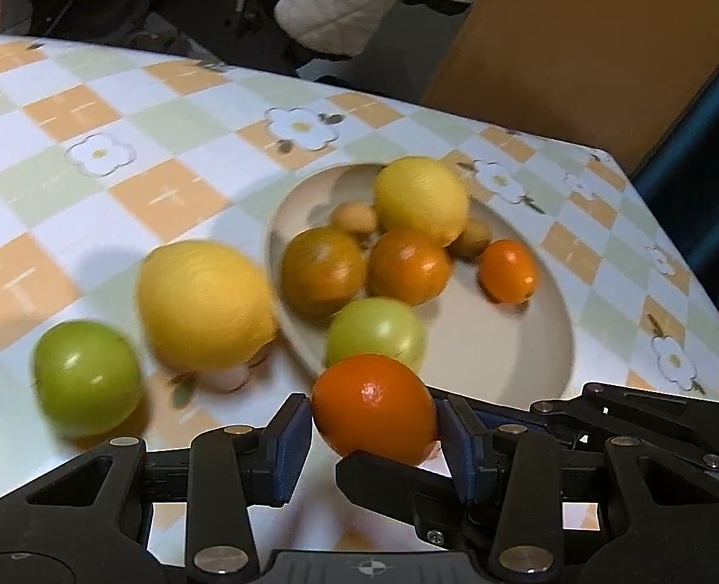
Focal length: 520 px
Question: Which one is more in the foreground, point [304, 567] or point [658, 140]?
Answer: Pretty sure it's point [304, 567].

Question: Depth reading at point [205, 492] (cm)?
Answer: Close to 8.0 cm.

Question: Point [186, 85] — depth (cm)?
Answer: The depth is 36.6 cm.

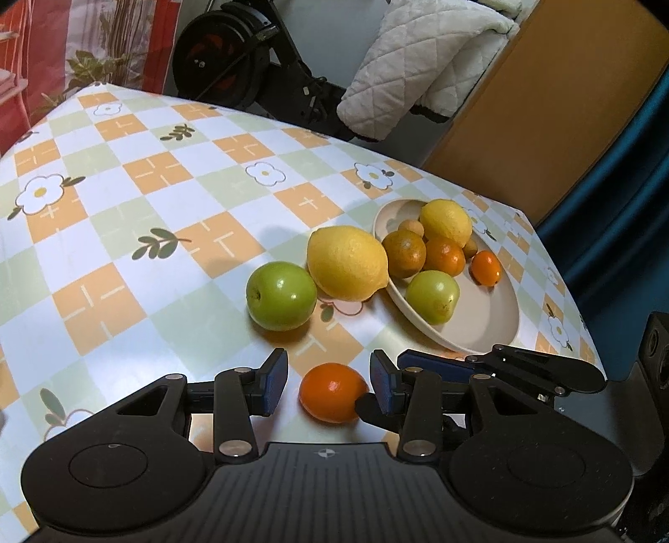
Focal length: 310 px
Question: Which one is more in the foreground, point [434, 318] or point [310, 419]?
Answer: Pretty sure it's point [310, 419].

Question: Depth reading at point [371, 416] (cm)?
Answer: Close to 16.4 cm.

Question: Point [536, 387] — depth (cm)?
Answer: The depth is 14.3 cm.

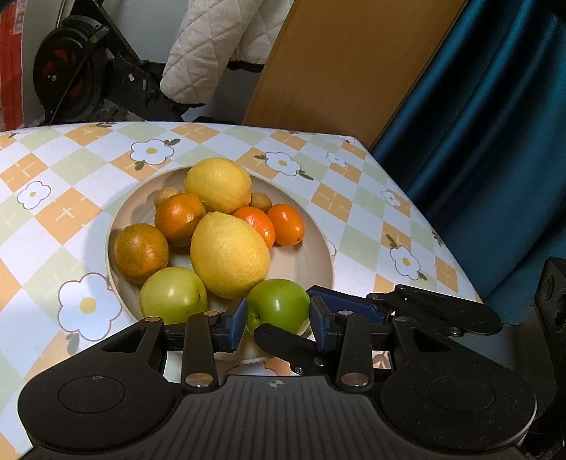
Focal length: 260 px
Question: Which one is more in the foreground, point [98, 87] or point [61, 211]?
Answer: Pretty sure it's point [61, 211].

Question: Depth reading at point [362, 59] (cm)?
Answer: Close to 43.5 cm.

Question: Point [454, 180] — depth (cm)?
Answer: The depth is 51.2 cm.

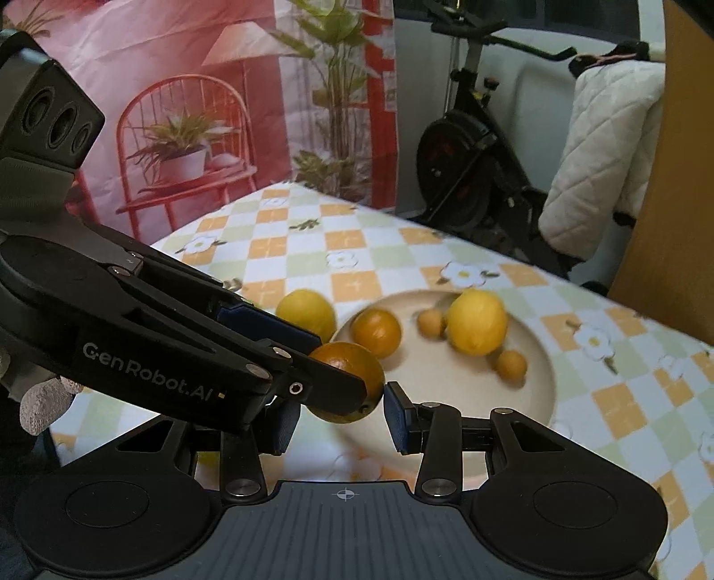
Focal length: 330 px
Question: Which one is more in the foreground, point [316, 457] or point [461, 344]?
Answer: Pretty sure it's point [316, 457].

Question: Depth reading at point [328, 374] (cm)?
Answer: Close to 12.7 cm.

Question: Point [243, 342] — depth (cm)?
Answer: The depth is 9.6 cm.

